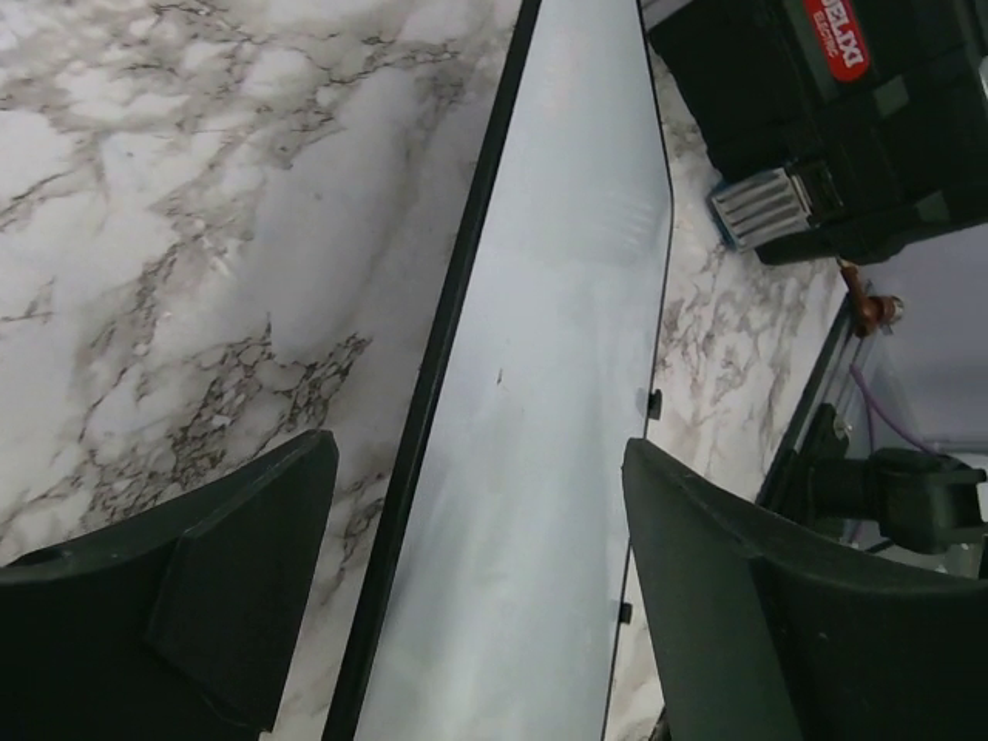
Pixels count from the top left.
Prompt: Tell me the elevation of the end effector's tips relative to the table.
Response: The tips are 18.8 centimeters up.

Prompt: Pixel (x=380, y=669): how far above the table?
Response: Its height is 17.7 centimeters.

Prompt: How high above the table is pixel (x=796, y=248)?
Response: Its height is 4.4 centimeters.

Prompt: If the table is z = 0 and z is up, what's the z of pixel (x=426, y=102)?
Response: It's 0.0 centimeters up.

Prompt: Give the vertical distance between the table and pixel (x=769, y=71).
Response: It's 9.0 centimeters up.

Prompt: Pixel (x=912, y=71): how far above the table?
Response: It's 17.3 centimeters up.

